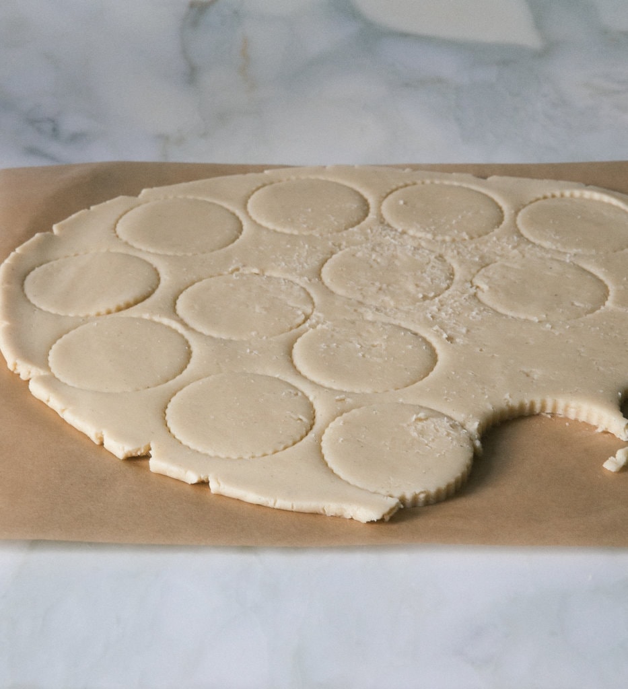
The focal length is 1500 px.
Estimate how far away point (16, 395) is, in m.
0.700
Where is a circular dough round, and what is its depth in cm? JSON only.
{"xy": [399, 452], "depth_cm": 64.4}
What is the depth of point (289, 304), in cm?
74.6
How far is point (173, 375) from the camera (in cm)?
69.7
